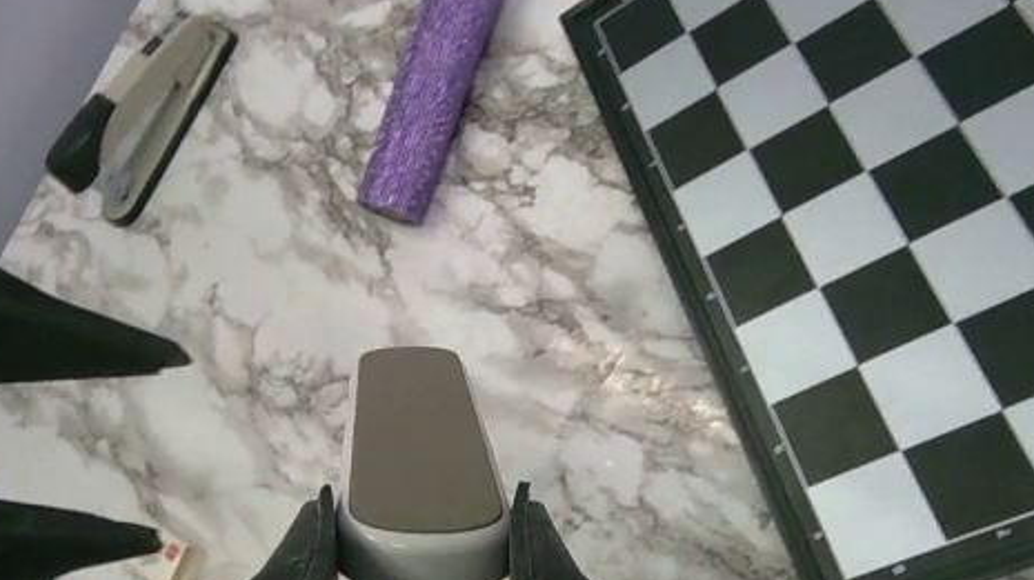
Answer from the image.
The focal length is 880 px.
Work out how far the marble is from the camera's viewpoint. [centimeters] Around 43.5cm.
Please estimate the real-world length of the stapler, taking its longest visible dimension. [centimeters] Around 13.2cm.
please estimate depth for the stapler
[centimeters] Around 58.2cm.
